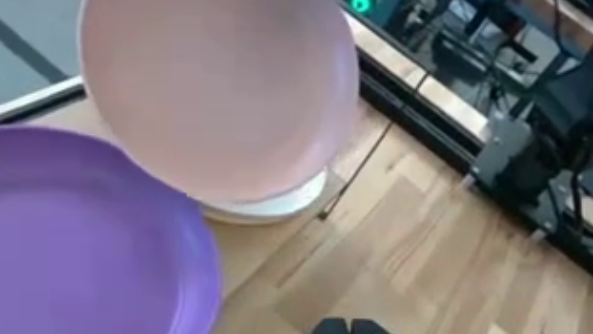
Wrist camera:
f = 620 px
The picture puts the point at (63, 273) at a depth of 15.1 inches.
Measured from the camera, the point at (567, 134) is 26.8 inches away.
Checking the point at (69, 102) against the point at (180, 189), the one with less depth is the point at (180, 189).
